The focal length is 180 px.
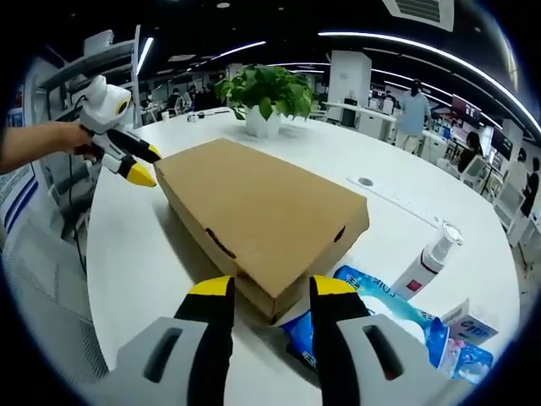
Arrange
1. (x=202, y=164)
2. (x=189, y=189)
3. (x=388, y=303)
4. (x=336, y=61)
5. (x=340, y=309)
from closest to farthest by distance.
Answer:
(x=340, y=309)
(x=388, y=303)
(x=189, y=189)
(x=202, y=164)
(x=336, y=61)

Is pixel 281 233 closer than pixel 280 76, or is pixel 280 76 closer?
pixel 281 233

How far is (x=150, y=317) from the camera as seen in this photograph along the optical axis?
137 mm

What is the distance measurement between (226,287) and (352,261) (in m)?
0.19

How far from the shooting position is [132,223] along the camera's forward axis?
0.851ft

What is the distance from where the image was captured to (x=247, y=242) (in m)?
0.13

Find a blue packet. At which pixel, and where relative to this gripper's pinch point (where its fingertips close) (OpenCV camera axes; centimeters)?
(390, 301), offset (11.2, 5.0, 0.4)

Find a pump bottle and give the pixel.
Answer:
(429, 259)

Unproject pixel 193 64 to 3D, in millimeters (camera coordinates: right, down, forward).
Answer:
(-2750, -4784, 4520)

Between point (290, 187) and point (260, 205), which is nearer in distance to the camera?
point (260, 205)

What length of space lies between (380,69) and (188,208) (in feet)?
22.15

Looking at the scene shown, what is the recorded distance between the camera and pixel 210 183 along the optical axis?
0.654ft

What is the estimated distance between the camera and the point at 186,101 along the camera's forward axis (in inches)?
181.55

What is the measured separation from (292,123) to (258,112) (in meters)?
0.35

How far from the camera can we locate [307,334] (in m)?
0.11

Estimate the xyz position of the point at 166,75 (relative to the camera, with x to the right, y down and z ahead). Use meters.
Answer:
(-3.651, -4.328, 4.282)

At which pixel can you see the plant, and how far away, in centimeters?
(266, 95), 52.9 centimeters

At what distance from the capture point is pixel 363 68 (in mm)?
3720

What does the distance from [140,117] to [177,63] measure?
16.424 feet

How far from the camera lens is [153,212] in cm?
28.8
